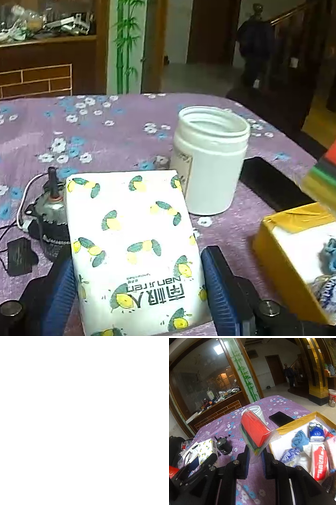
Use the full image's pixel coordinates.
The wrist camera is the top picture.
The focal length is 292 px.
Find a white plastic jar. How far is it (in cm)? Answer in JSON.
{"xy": [211, 160], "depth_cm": 27.1}
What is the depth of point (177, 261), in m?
0.106
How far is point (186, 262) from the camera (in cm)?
10.6
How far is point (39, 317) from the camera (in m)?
0.071
